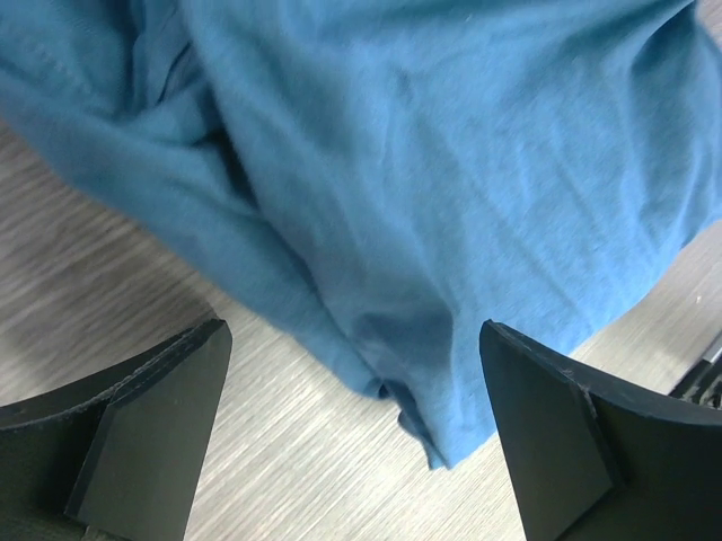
The cloth at (223, 141) is positioned to the gripper's left.
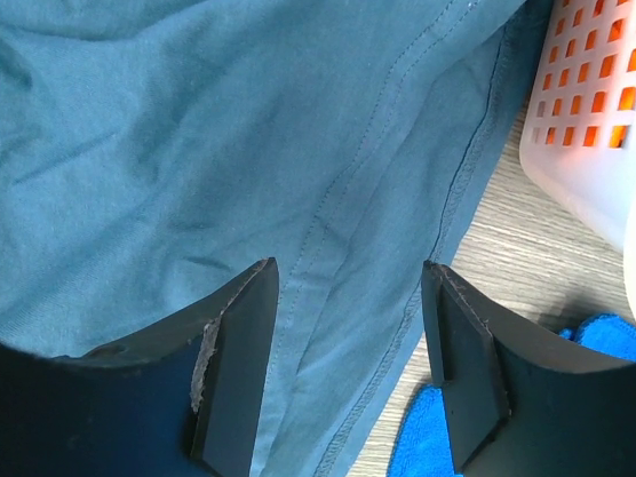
The fabric at (209, 112) is positioned to the gripper's left.
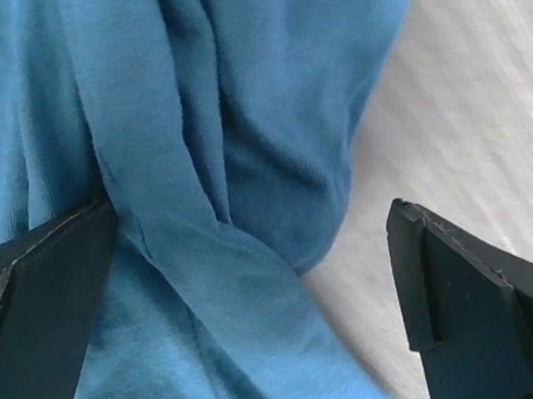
The cloth at (153, 12) is positioned to the gripper's left.
